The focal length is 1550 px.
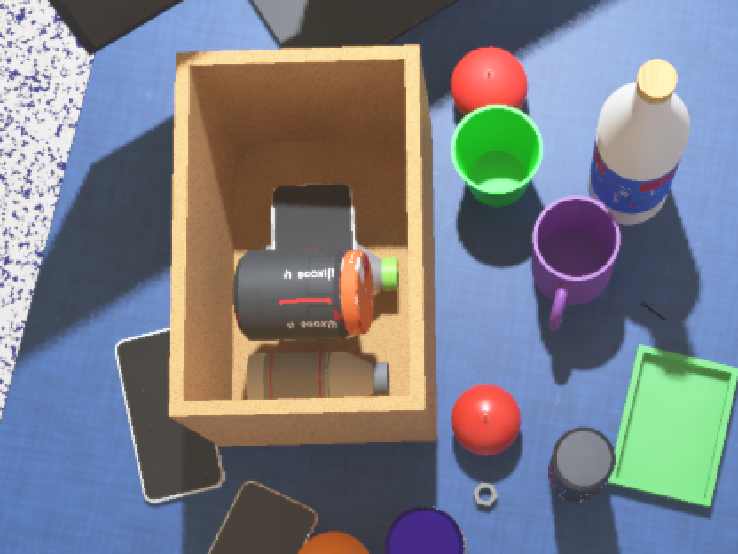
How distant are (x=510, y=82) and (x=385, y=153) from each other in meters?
0.14

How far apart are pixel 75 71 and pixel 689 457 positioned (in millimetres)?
1397

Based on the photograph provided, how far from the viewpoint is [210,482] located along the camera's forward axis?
4.670ft

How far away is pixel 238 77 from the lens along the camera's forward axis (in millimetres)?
1313

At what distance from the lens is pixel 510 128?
1.42 meters

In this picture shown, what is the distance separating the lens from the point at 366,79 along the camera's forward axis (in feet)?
4.32

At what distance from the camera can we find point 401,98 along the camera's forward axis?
136.7 centimetres

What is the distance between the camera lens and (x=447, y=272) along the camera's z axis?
145.4cm

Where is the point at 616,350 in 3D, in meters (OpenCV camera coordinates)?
(0.229, 0.068, 1.424)

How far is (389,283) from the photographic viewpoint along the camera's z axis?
1.41m

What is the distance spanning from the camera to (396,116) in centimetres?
141.5

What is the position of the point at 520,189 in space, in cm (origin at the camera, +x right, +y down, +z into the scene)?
(13.6, -7.9, 138.8)

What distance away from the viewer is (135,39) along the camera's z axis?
153.0cm

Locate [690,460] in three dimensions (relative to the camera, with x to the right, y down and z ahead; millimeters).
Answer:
(292, 167, 1393)
